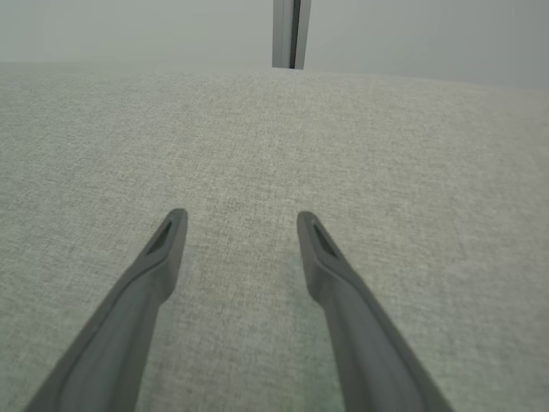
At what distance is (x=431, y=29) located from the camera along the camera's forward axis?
47.2 centimetres

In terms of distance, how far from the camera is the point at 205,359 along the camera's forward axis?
0.297 ft

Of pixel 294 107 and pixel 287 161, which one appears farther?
pixel 294 107

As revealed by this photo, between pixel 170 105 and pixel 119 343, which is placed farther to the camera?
pixel 170 105

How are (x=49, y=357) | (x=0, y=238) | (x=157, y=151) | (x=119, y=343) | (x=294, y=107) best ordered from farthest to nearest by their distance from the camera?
1. (x=294, y=107)
2. (x=157, y=151)
3. (x=0, y=238)
4. (x=49, y=357)
5. (x=119, y=343)

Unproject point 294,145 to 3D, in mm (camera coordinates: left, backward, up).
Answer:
(-12, -171, 37)

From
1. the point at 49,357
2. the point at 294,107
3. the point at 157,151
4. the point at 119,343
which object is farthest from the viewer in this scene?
the point at 294,107

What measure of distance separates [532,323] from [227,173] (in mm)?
139

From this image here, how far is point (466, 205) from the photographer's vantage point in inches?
5.63

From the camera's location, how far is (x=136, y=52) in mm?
578

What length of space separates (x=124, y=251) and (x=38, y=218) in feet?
0.175

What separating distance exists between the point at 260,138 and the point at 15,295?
14.5cm

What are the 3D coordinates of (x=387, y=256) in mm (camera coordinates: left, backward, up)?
(-46, -120, -20)

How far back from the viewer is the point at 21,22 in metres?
0.567

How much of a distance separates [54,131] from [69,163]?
0.157ft

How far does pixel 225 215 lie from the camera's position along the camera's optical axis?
13.0 cm

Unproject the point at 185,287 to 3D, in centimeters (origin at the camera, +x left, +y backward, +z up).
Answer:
(3.5, -10.5, -3.1)

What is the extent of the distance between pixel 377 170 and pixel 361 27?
0.450m

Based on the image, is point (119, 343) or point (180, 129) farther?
point (180, 129)

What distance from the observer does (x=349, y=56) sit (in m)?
0.523

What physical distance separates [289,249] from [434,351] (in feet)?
0.195

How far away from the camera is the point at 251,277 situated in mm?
110

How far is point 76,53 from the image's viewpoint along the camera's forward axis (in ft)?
1.978
